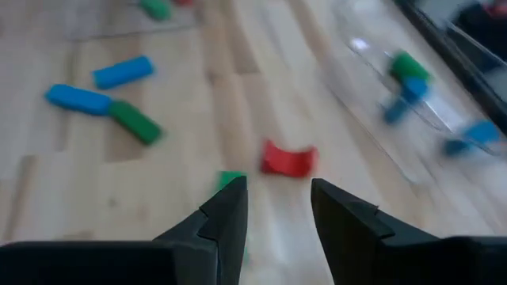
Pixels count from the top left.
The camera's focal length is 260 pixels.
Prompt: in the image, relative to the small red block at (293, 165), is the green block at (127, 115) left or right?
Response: left

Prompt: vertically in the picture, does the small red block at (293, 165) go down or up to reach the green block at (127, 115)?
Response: up

